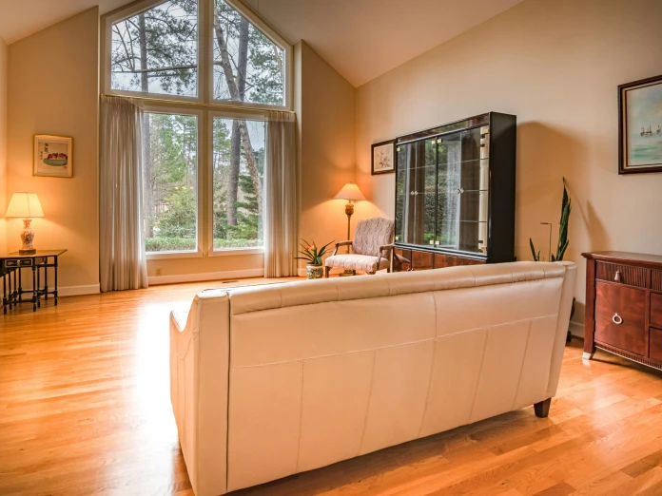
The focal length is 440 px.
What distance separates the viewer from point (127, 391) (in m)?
2.57

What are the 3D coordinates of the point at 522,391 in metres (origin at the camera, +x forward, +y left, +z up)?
(2.12, -0.91, -0.68)

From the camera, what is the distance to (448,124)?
4.40 meters

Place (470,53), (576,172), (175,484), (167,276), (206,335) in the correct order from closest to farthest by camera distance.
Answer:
(206,335) < (175,484) < (576,172) < (470,53) < (167,276)

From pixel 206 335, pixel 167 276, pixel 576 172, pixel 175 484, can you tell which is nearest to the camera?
pixel 206 335

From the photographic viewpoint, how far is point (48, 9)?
4.54m

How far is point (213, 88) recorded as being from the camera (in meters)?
6.13

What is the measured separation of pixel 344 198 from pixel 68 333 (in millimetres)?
3949

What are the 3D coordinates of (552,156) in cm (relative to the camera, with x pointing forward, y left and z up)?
(387, -192, 80)

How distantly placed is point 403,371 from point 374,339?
8.2 inches

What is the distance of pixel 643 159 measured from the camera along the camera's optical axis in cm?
320

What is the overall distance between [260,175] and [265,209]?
20.4 inches

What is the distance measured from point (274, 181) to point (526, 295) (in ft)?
16.1

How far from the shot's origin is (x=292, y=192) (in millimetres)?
6522

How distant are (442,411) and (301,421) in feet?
2.19

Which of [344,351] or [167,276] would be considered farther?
[167,276]

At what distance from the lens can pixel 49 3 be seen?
4460 mm

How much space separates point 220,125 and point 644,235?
5.13m

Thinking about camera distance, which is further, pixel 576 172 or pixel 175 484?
pixel 576 172

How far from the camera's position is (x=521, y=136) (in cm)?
415

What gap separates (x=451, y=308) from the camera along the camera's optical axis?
1797 mm

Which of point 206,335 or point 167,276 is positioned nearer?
point 206,335

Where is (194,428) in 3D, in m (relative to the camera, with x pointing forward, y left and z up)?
(1.42, 0.45, -0.59)
